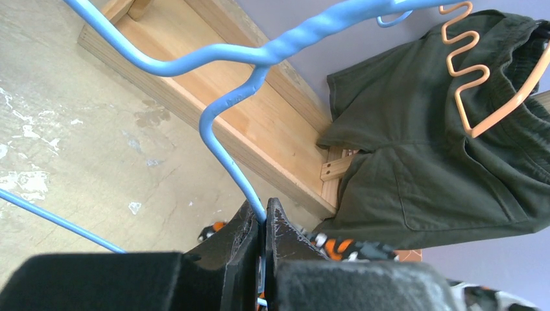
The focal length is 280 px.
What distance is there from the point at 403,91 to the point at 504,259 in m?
0.552

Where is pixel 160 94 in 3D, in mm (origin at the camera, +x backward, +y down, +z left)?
(-430, -98, 184)

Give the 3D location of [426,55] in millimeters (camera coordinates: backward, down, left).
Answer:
(-542, -202, -289)

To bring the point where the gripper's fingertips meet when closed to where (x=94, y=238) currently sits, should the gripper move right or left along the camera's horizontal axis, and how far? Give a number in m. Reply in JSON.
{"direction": "left", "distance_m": 0.218}

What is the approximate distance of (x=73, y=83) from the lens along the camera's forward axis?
366mm

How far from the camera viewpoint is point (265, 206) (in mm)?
542

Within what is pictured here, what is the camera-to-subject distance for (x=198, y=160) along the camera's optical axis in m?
0.474

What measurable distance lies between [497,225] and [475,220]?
2.6 centimetres

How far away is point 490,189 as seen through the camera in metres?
0.396

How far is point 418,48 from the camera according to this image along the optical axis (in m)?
0.572

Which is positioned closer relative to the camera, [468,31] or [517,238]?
[468,31]

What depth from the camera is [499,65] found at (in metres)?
0.414

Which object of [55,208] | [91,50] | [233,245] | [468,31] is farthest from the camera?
[468,31]

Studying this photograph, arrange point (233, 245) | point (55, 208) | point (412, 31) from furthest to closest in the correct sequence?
point (412, 31) → point (55, 208) → point (233, 245)

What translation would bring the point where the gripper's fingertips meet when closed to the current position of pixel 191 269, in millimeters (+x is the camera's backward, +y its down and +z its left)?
(110, -10, 4)

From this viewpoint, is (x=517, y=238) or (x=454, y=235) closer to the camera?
(x=454, y=235)

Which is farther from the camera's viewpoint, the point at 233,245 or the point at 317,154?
the point at 317,154

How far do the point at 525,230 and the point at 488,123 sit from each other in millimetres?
146

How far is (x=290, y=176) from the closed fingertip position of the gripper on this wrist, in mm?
409

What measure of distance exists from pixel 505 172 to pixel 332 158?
40.1 cm

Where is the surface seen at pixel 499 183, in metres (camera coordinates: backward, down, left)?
(-0.384, 0.035, -0.307)

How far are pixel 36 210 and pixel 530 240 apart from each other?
101.2 cm

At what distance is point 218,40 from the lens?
572 millimetres

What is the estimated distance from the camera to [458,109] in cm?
44.5

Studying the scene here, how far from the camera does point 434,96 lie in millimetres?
505

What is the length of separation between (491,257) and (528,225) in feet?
1.645

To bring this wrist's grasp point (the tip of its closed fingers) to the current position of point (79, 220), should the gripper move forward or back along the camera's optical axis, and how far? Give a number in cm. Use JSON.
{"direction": "forward", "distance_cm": 18.6}
